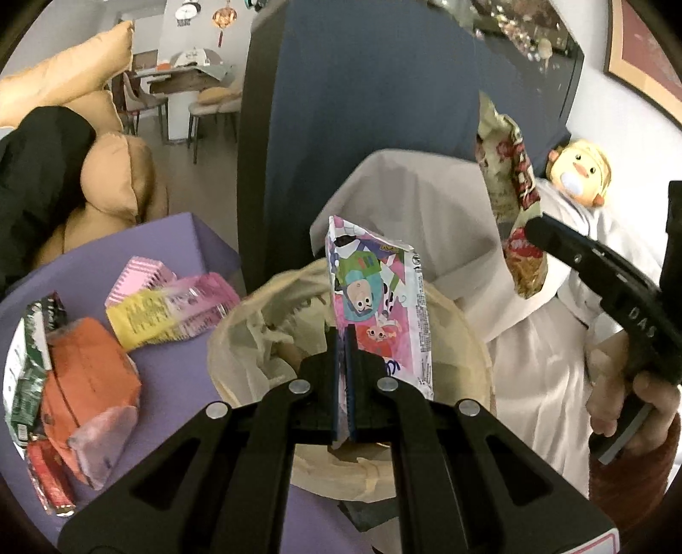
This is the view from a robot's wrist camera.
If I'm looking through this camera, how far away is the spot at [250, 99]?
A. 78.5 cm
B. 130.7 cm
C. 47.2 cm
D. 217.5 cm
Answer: C
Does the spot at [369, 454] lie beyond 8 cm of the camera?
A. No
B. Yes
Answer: B
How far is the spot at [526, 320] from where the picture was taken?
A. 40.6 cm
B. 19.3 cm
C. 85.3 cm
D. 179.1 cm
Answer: A
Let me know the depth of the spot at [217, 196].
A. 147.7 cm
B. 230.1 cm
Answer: A
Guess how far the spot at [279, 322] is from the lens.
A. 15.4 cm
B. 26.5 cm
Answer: B
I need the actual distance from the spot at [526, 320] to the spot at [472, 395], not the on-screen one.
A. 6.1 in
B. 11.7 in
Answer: B
